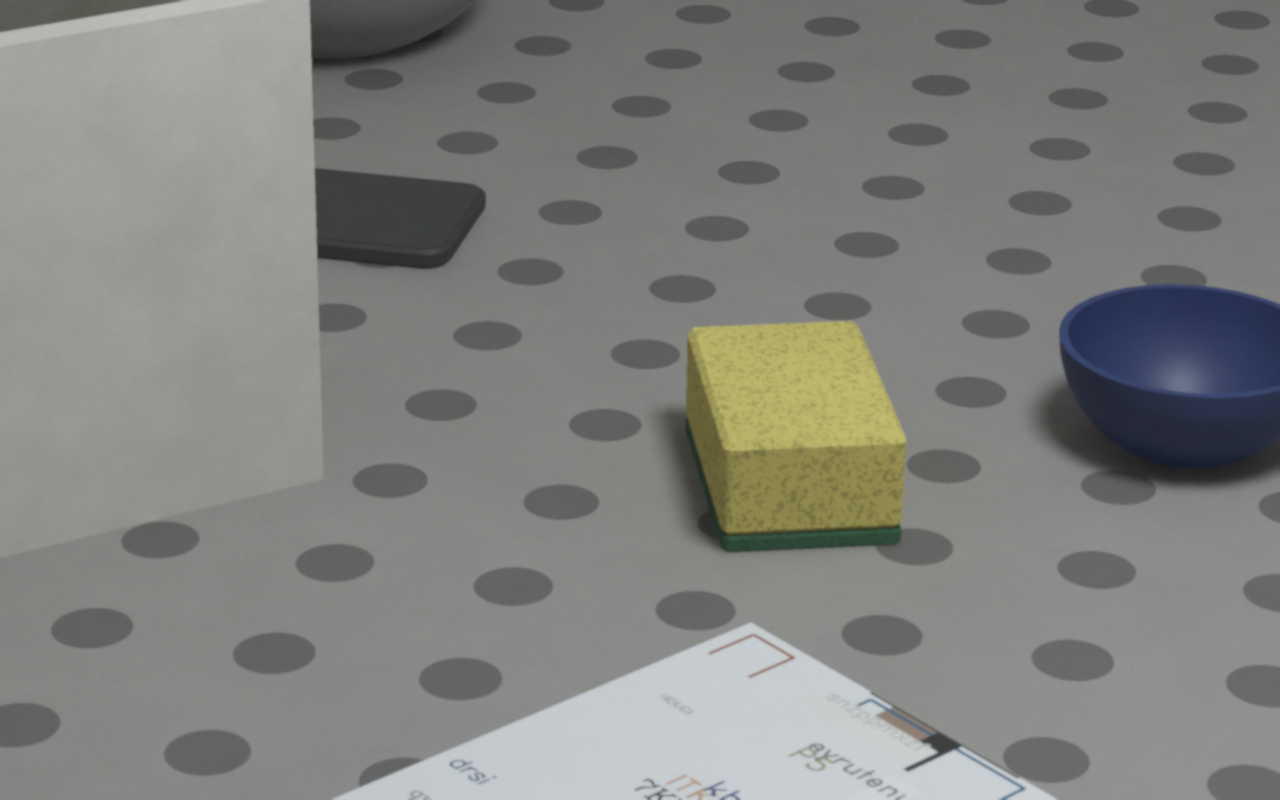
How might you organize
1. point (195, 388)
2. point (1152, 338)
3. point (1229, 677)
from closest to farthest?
point (1229, 677), point (195, 388), point (1152, 338)

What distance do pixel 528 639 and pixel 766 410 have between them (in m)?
0.116

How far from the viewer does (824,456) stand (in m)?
1.113

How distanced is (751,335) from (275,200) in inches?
6.75

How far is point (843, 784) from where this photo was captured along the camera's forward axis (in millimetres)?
909

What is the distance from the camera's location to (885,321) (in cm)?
128.6

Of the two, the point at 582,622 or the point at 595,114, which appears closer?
the point at 582,622

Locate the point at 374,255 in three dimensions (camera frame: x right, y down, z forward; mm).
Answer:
(-100, -54, 1322)

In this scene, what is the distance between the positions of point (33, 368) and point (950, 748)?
335mm

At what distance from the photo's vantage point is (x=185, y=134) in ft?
3.577

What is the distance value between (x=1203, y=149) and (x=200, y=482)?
19.46 inches

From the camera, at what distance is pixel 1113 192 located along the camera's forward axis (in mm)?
1398

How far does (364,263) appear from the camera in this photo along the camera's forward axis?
4.351 feet

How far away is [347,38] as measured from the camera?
1.487m

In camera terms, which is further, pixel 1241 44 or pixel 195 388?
pixel 1241 44

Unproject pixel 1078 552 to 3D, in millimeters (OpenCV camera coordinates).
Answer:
(141, 49, 1129)

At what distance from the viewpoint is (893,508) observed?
3.690 feet
